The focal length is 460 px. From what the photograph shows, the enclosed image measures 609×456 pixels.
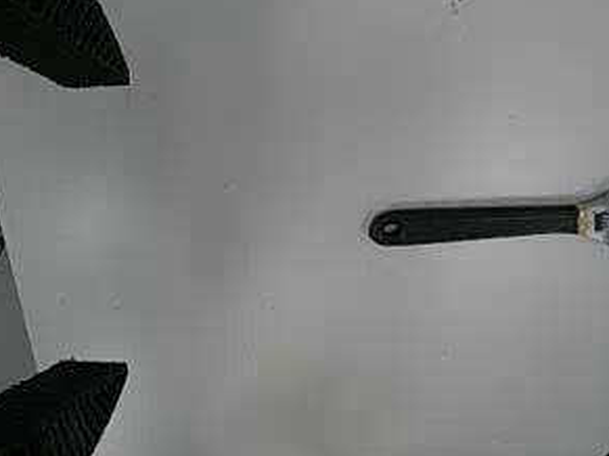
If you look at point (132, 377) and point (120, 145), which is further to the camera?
point (132, 377)

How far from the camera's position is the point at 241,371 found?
360 millimetres

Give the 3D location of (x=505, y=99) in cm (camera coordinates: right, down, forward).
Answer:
(10.4, -6.7, 23.4)

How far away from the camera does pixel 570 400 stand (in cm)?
44.1

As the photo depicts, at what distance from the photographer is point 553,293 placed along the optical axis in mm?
337

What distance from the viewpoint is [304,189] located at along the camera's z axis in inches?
10.13

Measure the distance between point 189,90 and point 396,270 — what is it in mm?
175

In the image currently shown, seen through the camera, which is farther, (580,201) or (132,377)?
(132,377)

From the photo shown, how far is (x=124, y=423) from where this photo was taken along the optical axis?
39.4 centimetres

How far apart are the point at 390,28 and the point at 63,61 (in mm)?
138

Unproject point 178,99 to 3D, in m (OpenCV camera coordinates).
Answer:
(-0.061, -0.062, 0.217)

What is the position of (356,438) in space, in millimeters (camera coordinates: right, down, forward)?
(52, 208, 449)

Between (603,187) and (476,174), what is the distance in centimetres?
8.5

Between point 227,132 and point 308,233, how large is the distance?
0.267ft

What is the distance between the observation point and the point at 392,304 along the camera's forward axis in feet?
1.072

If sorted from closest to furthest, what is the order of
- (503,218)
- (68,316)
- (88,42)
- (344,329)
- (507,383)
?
1. (88,42)
2. (503,218)
3. (68,316)
4. (344,329)
5. (507,383)

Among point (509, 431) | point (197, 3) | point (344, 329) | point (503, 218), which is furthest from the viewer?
point (509, 431)

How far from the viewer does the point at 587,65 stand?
22.6 centimetres

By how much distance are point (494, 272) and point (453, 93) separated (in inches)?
5.66

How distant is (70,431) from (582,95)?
0.271 m

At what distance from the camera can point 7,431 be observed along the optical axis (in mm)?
113

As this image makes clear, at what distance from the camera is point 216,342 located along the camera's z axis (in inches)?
13.20
